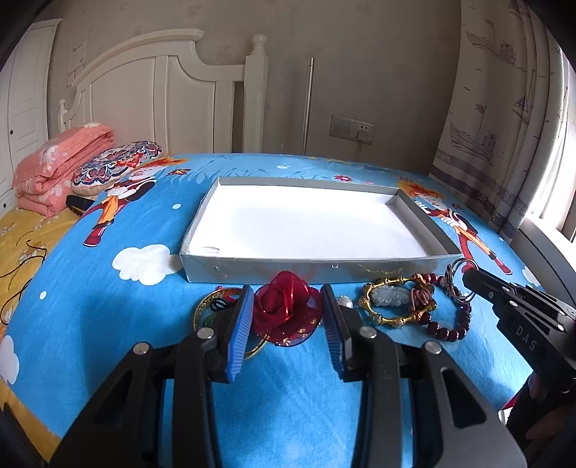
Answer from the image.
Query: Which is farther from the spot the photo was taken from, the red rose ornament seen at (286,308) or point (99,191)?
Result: point (99,191)
